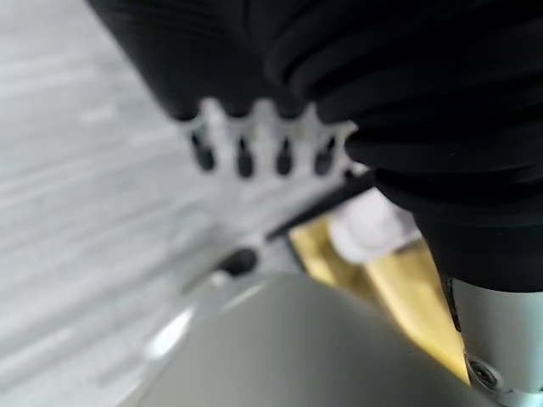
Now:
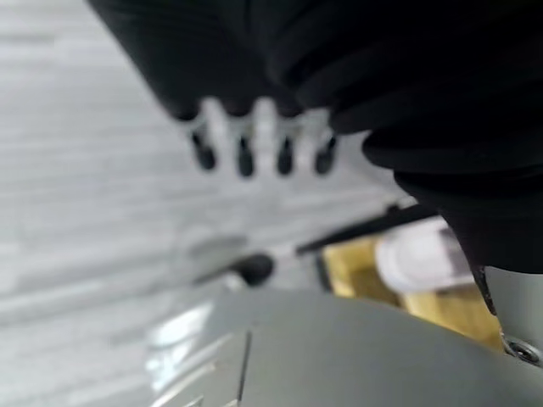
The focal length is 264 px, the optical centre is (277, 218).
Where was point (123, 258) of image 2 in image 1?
[88, 295]
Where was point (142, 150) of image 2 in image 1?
[76, 178]
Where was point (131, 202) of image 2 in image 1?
[80, 236]
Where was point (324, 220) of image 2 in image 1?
[283, 204]
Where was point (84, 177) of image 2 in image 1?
[18, 223]
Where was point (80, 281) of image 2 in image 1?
[47, 332]
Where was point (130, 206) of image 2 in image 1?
[79, 240]
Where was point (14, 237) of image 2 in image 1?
out of view
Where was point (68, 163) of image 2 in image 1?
out of view
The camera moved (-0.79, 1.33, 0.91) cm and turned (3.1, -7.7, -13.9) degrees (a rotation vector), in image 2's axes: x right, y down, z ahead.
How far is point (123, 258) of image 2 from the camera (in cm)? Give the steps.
Match in image 1: (88, 295)
Lens distortion: small
Without the rotation = (88, 295) rotated by (-3.1, 7.7, 13.9) degrees = (122, 263)
Shift in y = 263 - 258 = 5 px, too small to triangulate
Estimated depth ≈ 53.8 cm
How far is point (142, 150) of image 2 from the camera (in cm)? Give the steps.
Match in image 1: (76, 178)
Lens distortion: small
Without the rotation = (76, 178) rotated by (-3.1, 7.7, 13.9) degrees = (140, 156)
Shift in y = 156 - 150 = 6 px, too small to triangulate
Estimated depth ≈ 60.0 cm
